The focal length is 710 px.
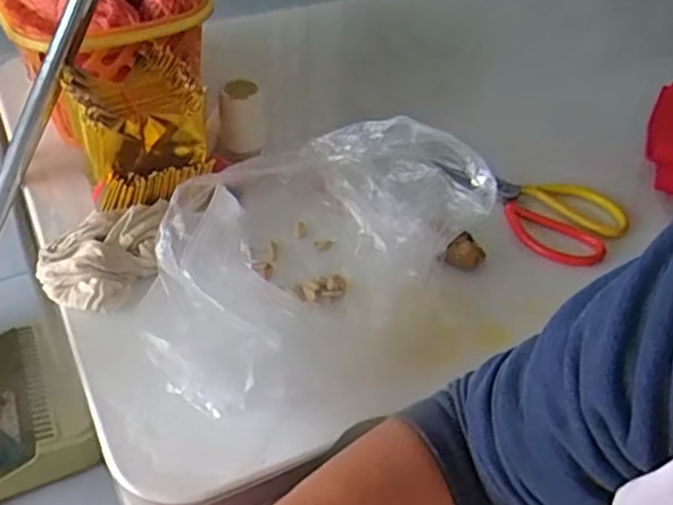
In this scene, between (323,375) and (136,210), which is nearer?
(323,375)

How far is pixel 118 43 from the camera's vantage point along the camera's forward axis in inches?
28.00

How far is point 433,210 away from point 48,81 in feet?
1.266

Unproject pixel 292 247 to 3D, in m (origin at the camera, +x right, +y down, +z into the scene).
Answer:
(-0.042, -0.005, 0.680)

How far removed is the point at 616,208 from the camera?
2.379 ft

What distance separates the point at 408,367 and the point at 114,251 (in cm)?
27.3

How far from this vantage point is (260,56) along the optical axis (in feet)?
3.663

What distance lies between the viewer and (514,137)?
4.163 feet

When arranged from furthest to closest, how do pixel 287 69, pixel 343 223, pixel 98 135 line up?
pixel 287 69
pixel 343 223
pixel 98 135

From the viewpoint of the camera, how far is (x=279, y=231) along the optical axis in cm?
68.8

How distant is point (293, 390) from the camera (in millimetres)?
502

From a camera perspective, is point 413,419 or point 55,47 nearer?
point 413,419

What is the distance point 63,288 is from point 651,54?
1.118m

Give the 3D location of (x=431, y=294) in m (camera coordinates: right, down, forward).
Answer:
(0.082, 0.036, 0.619)

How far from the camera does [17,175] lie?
73.6 cm

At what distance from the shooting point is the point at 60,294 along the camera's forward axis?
1.989 feet

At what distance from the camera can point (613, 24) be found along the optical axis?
1.218m

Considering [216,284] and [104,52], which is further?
[104,52]

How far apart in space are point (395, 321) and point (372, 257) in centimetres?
8.5

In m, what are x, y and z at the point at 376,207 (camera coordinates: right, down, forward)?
(0.039, -0.044, 0.696)

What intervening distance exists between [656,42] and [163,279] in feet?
3.584

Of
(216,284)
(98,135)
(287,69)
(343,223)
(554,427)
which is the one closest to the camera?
(554,427)

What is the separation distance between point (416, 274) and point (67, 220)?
1.157 feet
